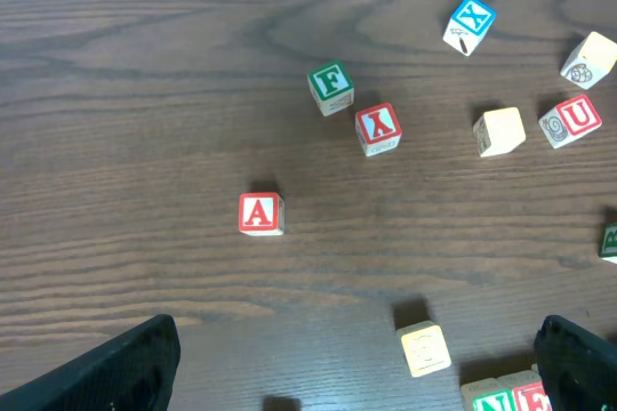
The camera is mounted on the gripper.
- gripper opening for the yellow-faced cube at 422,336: 0.030 metres
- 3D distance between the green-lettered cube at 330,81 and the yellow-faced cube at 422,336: 0.216 metres
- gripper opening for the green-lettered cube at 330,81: 0.034 metres
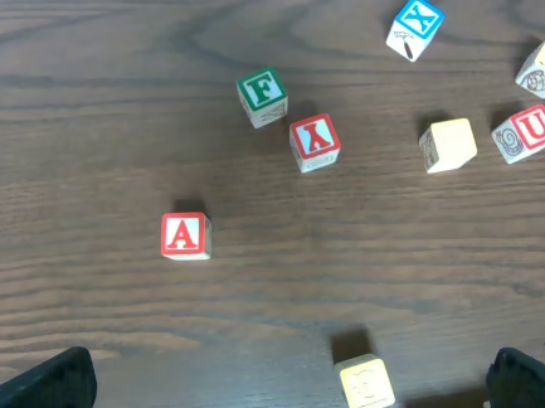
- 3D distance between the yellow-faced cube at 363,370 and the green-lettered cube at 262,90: 0.216 metres
